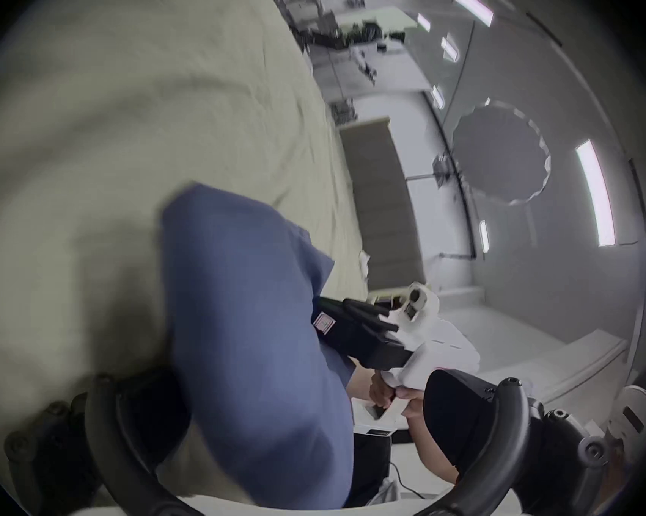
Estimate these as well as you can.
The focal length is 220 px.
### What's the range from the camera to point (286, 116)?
0.278 m

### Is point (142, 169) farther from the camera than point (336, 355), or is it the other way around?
Point (336, 355)

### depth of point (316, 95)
0.717 m

